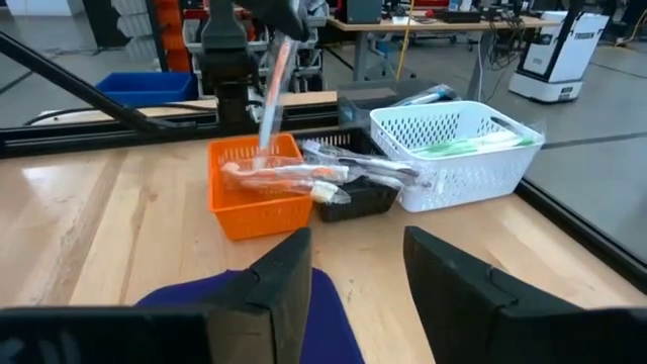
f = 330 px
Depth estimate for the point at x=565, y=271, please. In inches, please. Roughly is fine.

Depth: 13 inches.

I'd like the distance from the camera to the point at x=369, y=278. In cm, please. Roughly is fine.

Roughly 33 centimeters.

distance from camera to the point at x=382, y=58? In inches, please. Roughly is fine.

I'd say 136 inches.

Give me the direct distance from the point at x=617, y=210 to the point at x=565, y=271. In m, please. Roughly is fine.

About 2.03 meters, straight-line.

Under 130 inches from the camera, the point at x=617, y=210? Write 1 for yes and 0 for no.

1

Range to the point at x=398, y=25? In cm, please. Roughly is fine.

I'd estimate 204 centimeters.

